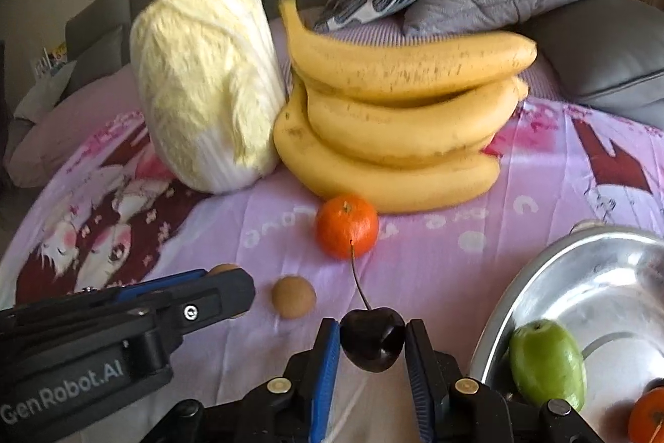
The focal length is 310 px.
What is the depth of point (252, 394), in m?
0.074
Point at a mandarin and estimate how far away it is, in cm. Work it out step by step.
Pixel: (346, 224)
Edge pixels: (342, 260), (352, 195)
Span in the image = √((352 − 342)² + (260 − 195)²) = 66 px
Actual span ≈ 4.0 cm
Distance = focal length × actual span ÷ span in the image = 310 × 4.0 ÷ 66 = 18.8 cm
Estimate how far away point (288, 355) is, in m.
0.163
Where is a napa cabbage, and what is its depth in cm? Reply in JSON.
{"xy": [206, 87], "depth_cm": 14.4}
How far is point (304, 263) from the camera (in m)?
0.196
